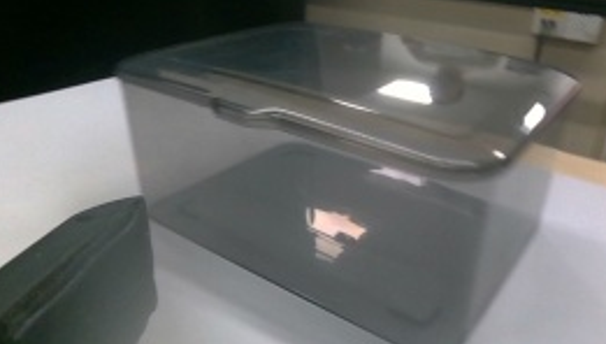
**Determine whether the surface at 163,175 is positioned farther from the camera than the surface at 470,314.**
Yep.

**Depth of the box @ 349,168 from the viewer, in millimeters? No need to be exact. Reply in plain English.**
It's roughly 214 mm from the lens.

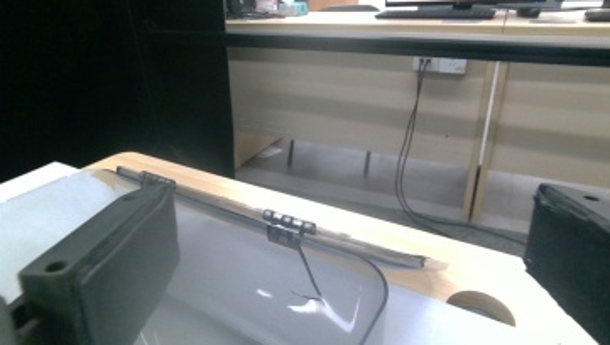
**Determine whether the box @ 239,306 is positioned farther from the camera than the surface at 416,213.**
Nope.

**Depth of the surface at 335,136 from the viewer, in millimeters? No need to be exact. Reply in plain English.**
It's roughly 1533 mm from the lens.

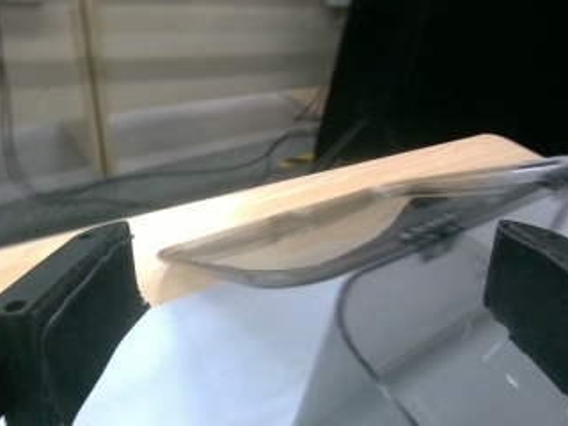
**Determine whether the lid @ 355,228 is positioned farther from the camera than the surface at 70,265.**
Yep.

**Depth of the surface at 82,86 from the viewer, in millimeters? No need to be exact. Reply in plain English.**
It's roughly 1135 mm from the lens.

